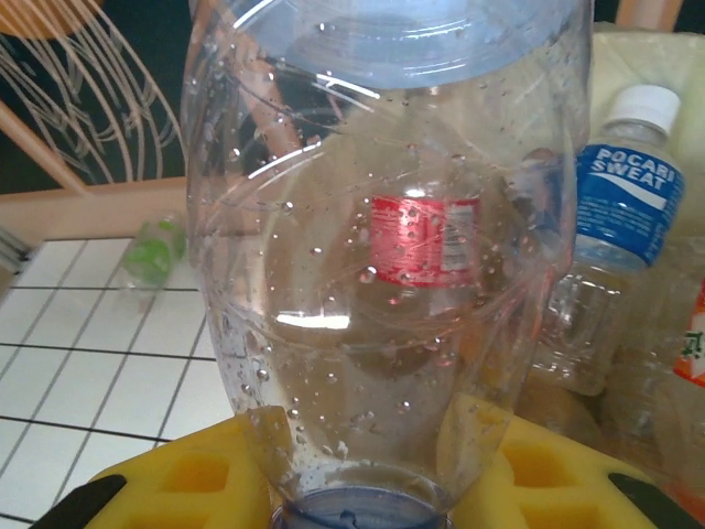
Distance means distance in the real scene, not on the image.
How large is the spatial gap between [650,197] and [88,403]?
0.62 meters

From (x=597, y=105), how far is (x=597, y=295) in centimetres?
12.5

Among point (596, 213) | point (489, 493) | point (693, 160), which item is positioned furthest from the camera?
point (693, 160)

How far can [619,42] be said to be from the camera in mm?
229

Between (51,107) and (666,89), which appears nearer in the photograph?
(666,89)

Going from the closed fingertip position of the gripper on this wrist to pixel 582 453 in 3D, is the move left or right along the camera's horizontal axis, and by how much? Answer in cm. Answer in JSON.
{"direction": "right", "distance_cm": 3.4}

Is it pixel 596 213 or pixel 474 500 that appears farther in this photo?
pixel 596 213

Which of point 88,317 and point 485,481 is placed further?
point 88,317

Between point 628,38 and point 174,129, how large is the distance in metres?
0.46

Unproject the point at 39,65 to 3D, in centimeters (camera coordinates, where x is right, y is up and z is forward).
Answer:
(-34.0, 22.1, 46.8)

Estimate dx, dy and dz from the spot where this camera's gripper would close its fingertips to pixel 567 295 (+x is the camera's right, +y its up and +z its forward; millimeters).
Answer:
(103, 21, 118)

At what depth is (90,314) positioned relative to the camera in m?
0.64

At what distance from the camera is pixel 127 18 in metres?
0.41

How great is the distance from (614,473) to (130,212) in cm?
71.8

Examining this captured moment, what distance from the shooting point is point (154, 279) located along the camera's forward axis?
607 mm

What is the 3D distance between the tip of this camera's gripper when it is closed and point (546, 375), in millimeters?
162

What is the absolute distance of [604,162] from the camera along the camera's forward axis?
21.0cm

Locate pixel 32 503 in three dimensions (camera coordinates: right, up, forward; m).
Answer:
(-0.359, -0.263, 0.485)

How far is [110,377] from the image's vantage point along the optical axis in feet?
1.84

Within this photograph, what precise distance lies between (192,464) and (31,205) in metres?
0.80

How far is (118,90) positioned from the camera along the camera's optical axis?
47.9cm

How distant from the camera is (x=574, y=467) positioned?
0.07 meters

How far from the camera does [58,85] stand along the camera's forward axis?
0.49m

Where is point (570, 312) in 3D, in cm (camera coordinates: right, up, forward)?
(10.7, -2.1, 21.2)

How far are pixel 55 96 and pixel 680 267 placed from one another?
2.016 ft

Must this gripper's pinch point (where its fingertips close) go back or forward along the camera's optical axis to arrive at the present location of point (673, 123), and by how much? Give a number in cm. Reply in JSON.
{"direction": "forward", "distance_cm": 13.4}

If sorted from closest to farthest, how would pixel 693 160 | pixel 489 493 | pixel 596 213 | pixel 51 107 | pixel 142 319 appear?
pixel 489 493
pixel 596 213
pixel 693 160
pixel 51 107
pixel 142 319
